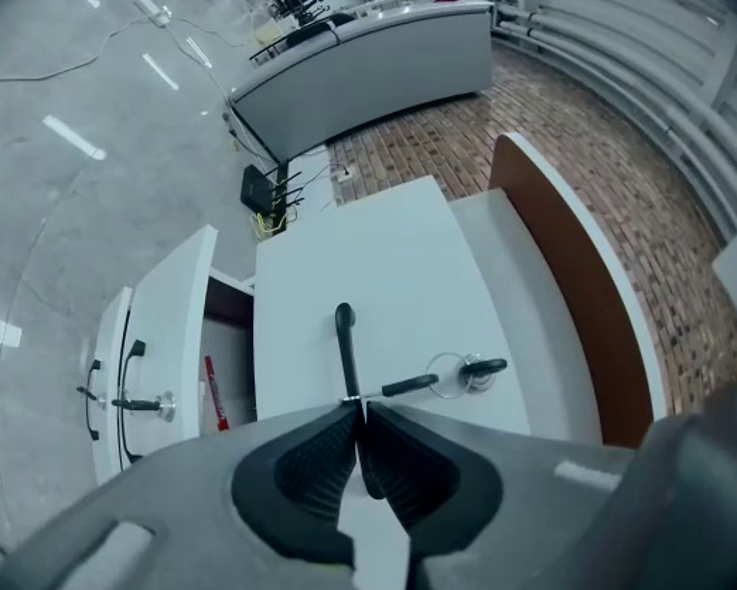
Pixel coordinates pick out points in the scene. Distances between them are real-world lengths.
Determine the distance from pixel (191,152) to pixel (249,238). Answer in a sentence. Measured in 3D, the distance from pixel (191,152) to pixel (249,238) is 43.6 cm.
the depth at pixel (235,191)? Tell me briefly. The depth of pixel (235,191) is 82.2 cm.
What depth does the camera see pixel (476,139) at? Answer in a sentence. The estimated depth of pixel (476,139) from the camera is 90.3 cm.
